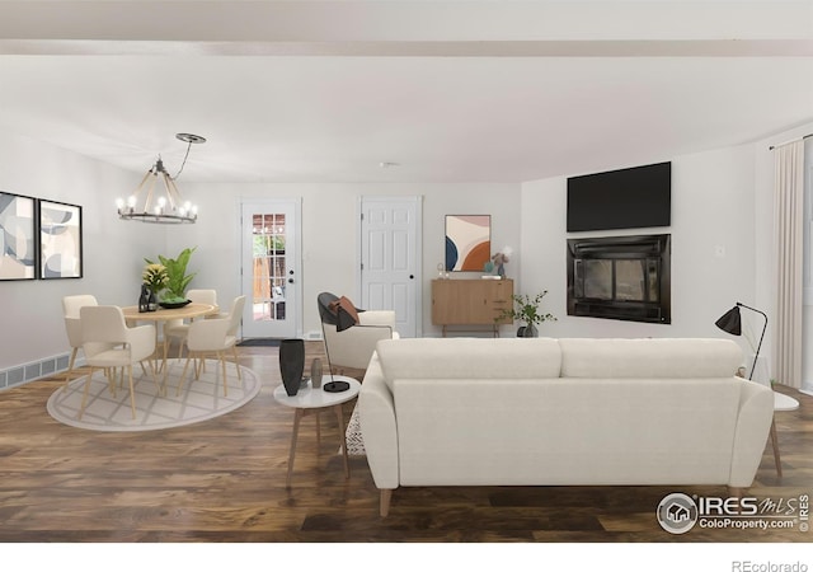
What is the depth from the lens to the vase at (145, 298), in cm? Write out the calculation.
Opposite edges: (145, 284), (143, 312)
Physical span parallel to the image plane ≈ 26.4 cm
Apparent span = √((145 - 143)² + (312 - 284)²) = 28 px
Focal length ≈ 410 px
Distance = focal length × physical span / apparent span = 410 × 26.4 / 28 = 386.6 cm
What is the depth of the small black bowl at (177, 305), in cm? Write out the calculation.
Opposite edges: (158, 305), (191, 302)
Physical span parallel to the image plane ≈ 33.6 cm
Apparent span = √((191 - 158)² + (305 - 302)²) = 33 px
Distance = focal length × physical span / apparent span = 410 × 33.6 / 33 = 417.5 cm
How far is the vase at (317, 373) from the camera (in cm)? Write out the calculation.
Opposite edges: (316, 357), (316, 389)
Physical span parallel to the image plane ≈ 18.2 cm
Apparent span = 389 - 357 = 32 px
Distance = focal length × physical span / apparent span = 410 × 18.2 / 32 = 233.2 cm
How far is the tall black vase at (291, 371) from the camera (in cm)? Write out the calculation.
Opposite edges: (291, 338), (291, 396)
Physical span parallel to the image plane ≈ 31.7 cm
Apparent span = 396 - 338 = 58 px
Distance = focal length × physical span / apparent span = 410 × 31.7 / 58 = 224.1 cm
